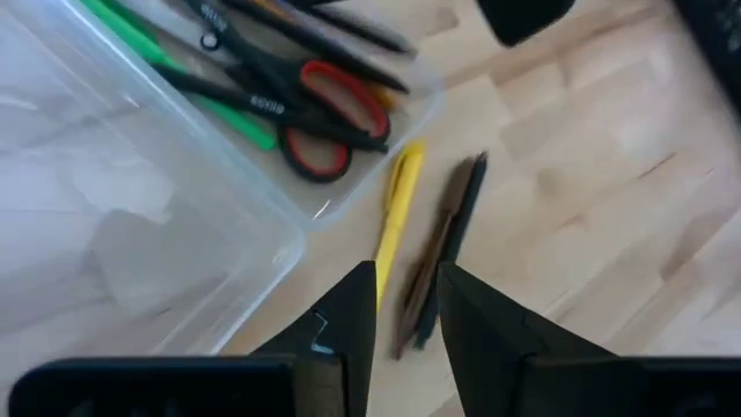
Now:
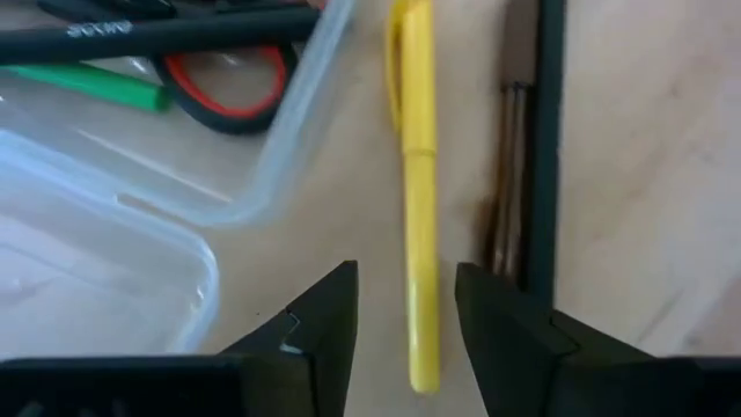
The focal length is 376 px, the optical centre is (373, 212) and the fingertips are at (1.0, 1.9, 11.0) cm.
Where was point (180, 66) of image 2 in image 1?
[291, 134]
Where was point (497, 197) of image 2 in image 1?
[424, 261]
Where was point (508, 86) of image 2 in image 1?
[445, 210]
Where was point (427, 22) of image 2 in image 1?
[417, 163]
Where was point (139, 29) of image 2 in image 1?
[287, 113]
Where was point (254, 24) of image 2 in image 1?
[342, 135]
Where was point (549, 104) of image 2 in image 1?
[460, 227]
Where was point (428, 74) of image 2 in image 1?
[410, 190]
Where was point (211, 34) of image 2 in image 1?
[320, 130]
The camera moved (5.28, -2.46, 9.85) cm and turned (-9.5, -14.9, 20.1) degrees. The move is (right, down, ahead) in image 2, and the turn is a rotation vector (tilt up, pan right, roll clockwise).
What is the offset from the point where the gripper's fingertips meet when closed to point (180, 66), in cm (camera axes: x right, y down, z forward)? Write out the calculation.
In image 1: (291, 134)
Lens distortion: small
With the camera's turn undone = (291, 134) rotated by (9.5, 14.9, -20.1) degrees = (354, 88)
Parallax in x = 354 - 180 = 174 px
Pixels from centre = 354 - 373 = -19 px
Depth = (focal length · move right - pixels from centre · move ahead) / parallax = (376 · 5.28 - (-19) · 9.85) / 174 = (1985.28 - (-187.15)) / 174 = 2172.43 / 174 = 12.5 cm
Right of the camera = (x - centre x) · depth / focal length = (180 - 373) · 12.5 / 376 = -6.4 cm
Down from the camera = (y - centre y) · depth / focal length = (66 - 212) · 12.5 / 376 = -4.9 cm
Offset = (right, down, depth) - fingertips = (-6.4, -4.9, 12.5) - (1.0, 1.9, 11.0) = (-7.4, -6.8, 1.5) cm
Between the fingers? no
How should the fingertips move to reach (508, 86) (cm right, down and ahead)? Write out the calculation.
In image 1: (445, 210)
Lens distortion: small
With the camera's turn undone = (445, 210) rotated by (9.5, 14.9, -20.1) degrees = (538, 99)
Parallax in x = 538 - 508 = 30 px
Pixels from centre = 538 - 373 = 165 px
Depth = (focal length · move right - pixels from centre · move ahead) / parallax = (376 · 5.28 - 165 · 9.85) / 30 = (1985.28 - 1625.25) / 30 = 360.03 / 30 = 12.0 cm
Right of the camera = (x - centre x) · depth / focal length = (508 - 373) · 12.0 / 376 = 4.3 cm
Down from the camera = (y - centre y) · depth / focal length = (86 - 212) · 12.0 / 376 = -4.0 cm
Offset = (right, down, depth) - fingertips = (4.3, -4.0, 12.0) - (1.0, 1.9, 11.0) = (3.3, -5.9, 1.0) cm
Between the fingers? no
